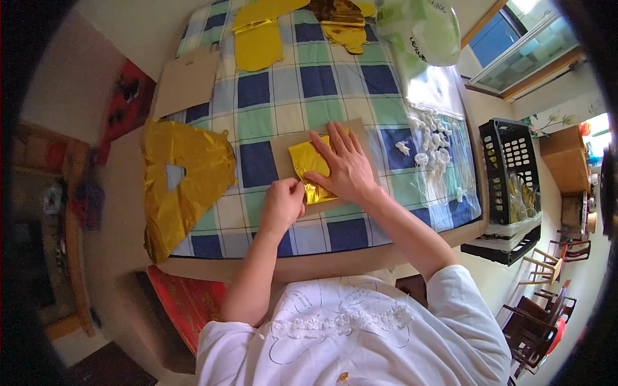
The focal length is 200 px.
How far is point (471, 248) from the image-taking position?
507 mm

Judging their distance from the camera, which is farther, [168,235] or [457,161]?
[457,161]

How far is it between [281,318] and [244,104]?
0.41m

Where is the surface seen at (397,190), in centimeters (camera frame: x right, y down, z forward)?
(17.1, -0.2, 38.4)

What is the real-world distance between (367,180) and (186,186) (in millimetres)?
379

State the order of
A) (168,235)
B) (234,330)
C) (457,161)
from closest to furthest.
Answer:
(234,330) < (168,235) < (457,161)

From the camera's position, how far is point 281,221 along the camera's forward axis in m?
0.30

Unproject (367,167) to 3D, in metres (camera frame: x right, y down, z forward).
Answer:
(0.100, -0.045, 0.363)

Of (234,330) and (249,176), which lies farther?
(249,176)

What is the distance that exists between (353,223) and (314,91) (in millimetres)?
288

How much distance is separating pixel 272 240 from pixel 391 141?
30.5 centimetres

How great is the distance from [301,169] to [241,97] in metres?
0.22

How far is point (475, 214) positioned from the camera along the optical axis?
1.257ft

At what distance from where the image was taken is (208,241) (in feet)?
1.19

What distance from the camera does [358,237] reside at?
372 millimetres

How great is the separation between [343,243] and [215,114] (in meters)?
0.39

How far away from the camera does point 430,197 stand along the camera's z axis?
380 mm

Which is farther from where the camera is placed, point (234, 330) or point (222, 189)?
point (222, 189)

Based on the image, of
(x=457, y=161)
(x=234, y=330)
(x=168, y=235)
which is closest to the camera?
(x=234, y=330)

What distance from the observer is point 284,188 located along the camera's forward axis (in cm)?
32.2

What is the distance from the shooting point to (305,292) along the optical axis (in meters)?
0.32

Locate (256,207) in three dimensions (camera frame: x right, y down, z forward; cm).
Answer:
(-11.1, 3.2, 37.1)

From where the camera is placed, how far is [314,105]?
38.7 cm
